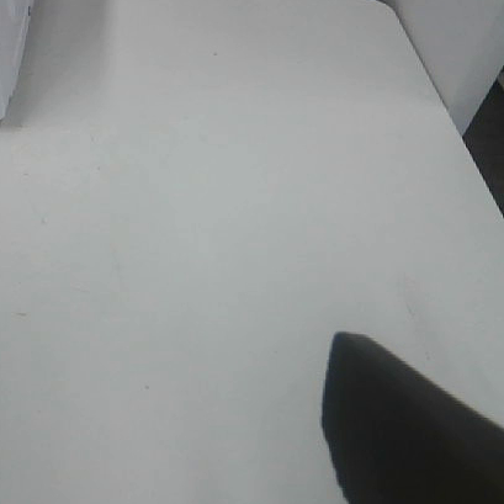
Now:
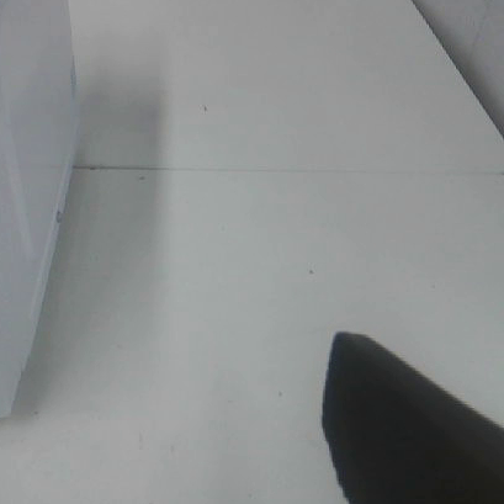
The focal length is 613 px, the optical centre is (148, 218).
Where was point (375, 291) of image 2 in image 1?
[259, 65]
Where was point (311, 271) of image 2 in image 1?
[216, 53]
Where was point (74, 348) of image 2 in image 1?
[45, 93]
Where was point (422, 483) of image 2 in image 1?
on the gripper
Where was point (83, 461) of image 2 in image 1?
[54, 149]
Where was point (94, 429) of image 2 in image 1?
[61, 134]
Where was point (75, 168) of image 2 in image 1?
out of view
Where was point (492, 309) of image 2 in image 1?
[337, 75]
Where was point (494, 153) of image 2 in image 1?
out of view
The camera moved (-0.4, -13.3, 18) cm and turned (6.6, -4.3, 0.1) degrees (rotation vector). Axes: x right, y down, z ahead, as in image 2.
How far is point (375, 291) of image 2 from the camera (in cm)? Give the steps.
Match in image 1: (259, 65)
Lens distortion: small
Without the rotation = (259, 65) rotated by (-6.6, 4.3, -0.1) degrees = (304, 136)
Shift in y = 136 - 291 = -155 px
Pixels from centre = 136 - 218 = -82 px
Depth = (focal length * move down - pixels from centre * move ahead) / shift = (613 * (-13.3) - (-82) * 18) / (-155) = (-8152.9 - (-1476)) / (-155) = -6676.9 / (-155) = 43.1 cm
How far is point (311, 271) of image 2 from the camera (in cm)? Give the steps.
Match in image 1: (216, 53)
Lens distortion: small
Without the rotation = (216, 53) rotated by (-6.6, 4.3, -0.1) degrees = (261, 125)
Shift in y = 125 - 271 = -146 px
Pixels from centre = 125 - 218 = -93 px
Depth = (focal length * move down - pixels from centre * move ahead) / shift = (613 * (-13.3) - (-93) * 18) / (-146) = (-8152.9 - (-1674)) / (-146) = -6478.9 / (-146) = 44.4 cm
